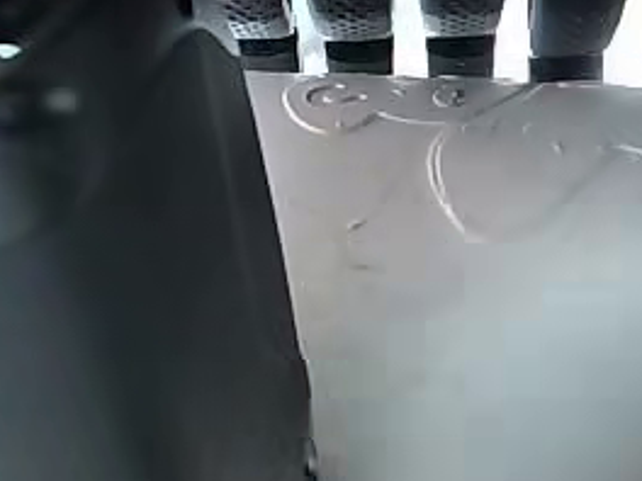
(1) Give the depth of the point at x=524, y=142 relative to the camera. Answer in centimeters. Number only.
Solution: 9.2
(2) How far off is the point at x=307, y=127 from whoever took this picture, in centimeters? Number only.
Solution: 10.7
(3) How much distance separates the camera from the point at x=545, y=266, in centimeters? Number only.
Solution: 8.7
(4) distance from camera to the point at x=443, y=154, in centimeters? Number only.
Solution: 9.5
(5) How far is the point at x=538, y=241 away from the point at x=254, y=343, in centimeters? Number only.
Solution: 4.0
